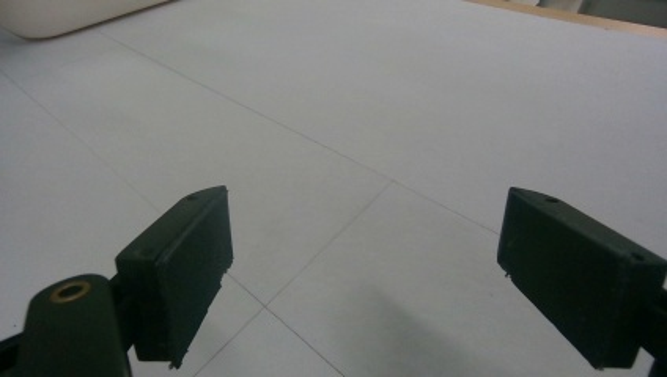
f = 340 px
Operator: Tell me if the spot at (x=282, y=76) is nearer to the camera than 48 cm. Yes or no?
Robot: Yes
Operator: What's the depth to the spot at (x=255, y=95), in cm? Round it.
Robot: 25 cm
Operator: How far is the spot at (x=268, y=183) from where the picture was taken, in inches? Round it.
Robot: 7 in
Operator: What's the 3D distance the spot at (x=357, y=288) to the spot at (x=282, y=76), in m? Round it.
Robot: 0.19 m
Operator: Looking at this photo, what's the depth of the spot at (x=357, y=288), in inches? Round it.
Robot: 6 in
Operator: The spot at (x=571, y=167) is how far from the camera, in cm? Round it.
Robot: 19 cm
